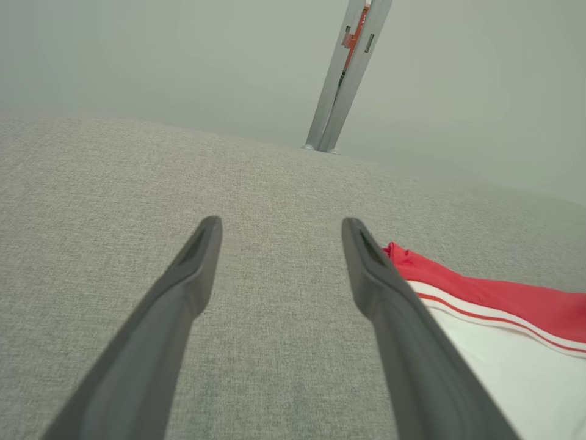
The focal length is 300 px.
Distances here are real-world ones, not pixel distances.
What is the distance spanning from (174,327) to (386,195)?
0.33 metres

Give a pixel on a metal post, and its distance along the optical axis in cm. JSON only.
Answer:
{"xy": [343, 73], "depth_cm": 63.1}

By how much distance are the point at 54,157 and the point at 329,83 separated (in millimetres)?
538

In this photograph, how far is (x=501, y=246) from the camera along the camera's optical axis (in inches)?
13.19

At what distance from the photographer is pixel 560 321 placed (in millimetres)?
252

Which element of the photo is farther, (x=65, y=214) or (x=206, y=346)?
(x=65, y=214)

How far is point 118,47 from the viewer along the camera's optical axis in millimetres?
541

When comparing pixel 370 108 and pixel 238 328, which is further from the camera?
pixel 370 108

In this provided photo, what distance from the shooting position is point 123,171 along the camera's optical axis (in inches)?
10.49

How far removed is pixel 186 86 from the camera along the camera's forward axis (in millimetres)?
605

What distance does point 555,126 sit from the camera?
76.9 centimetres

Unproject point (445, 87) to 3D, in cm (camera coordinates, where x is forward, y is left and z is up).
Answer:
(67.1, -34.2, 29.7)

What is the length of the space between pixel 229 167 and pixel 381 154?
1.803 feet

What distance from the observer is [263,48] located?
1.888 ft

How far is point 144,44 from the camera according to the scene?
54.4cm

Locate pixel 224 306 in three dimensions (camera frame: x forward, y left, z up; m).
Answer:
(0.192, 0.045, -0.056)

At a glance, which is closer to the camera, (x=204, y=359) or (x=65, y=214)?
(x=204, y=359)

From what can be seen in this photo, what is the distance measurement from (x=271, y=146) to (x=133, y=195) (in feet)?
0.68
